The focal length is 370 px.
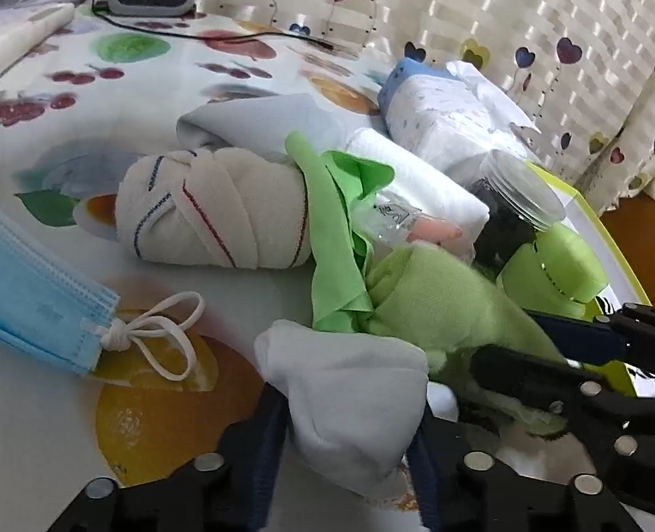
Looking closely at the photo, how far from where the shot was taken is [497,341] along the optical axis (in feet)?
0.42

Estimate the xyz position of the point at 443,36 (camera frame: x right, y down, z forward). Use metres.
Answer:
(0.220, -0.454, 0.606)

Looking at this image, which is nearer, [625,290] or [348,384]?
[348,384]

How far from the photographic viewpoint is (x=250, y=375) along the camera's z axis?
133mm

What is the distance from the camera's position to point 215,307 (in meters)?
0.15

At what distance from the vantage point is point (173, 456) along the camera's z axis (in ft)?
0.34

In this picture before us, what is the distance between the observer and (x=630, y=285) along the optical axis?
0.996 ft

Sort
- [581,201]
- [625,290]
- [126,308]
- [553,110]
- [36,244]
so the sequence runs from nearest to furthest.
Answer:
[36,244]
[126,308]
[625,290]
[581,201]
[553,110]

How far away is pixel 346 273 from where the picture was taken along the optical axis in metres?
0.13

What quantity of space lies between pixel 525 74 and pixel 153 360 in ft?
2.73

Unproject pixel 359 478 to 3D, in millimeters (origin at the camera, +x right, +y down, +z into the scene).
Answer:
(8, 57, 88)

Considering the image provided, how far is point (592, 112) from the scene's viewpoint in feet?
2.38

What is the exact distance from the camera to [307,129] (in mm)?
173

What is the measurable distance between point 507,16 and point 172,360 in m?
0.80

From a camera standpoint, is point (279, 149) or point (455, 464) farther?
point (279, 149)

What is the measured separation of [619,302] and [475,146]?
25.2cm

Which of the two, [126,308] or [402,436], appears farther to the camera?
[126,308]

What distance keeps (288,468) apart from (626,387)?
0.22 meters

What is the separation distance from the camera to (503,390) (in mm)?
120

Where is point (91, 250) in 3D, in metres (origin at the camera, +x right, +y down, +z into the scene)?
(-0.103, -0.009, 0.139)

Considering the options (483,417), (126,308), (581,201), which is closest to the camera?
(126,308)

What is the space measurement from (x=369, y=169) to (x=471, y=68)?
0.25 m

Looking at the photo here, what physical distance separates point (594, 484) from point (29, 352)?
0.510ft
